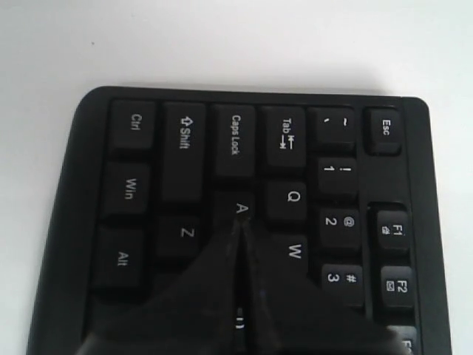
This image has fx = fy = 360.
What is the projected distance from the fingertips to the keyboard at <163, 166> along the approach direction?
Around 2.5 centimetres
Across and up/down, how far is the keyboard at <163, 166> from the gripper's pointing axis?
2.8 centimetres left; 2.6 centimetres up
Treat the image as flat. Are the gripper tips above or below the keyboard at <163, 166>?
Below
